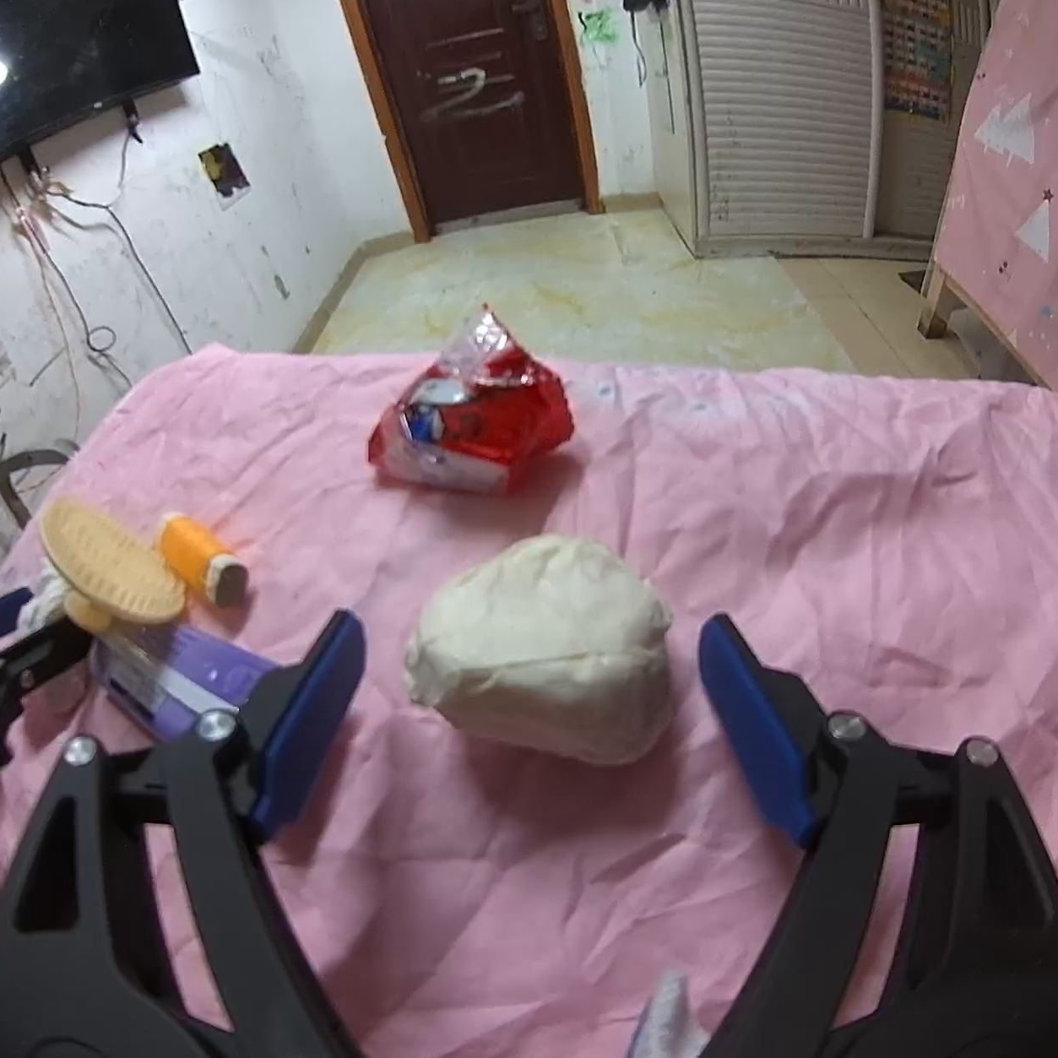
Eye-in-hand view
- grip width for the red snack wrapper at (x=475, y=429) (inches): 2.1
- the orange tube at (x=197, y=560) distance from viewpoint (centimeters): 14.8
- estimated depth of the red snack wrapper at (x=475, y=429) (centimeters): 15.0
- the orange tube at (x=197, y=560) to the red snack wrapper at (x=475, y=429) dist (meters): 0.105
